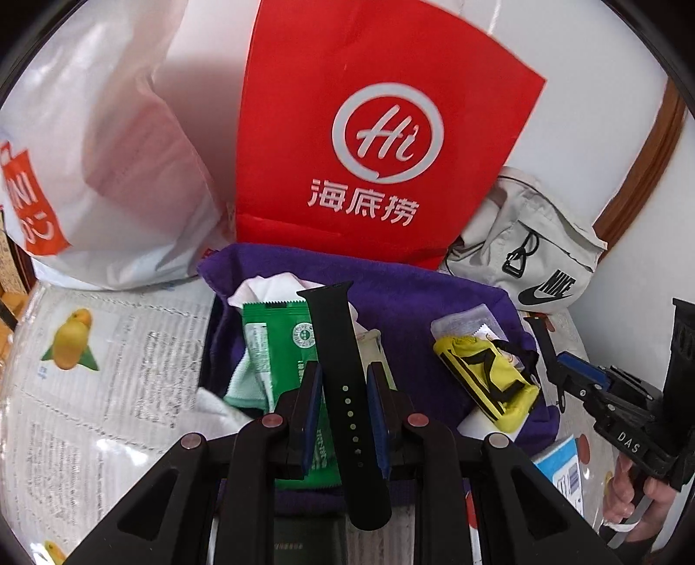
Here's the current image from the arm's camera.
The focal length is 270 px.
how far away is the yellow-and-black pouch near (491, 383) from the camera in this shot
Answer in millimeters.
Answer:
About 194 mm.
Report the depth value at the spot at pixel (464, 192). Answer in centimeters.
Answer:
About 21.1 cm.
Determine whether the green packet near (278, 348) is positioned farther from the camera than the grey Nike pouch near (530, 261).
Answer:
Nope.
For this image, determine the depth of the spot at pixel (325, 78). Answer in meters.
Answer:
About 0.132 m.
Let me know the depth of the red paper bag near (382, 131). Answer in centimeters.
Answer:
About 16.6 cm.
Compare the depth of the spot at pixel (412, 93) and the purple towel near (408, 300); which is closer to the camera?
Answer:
The spot at pixel (412, 93).
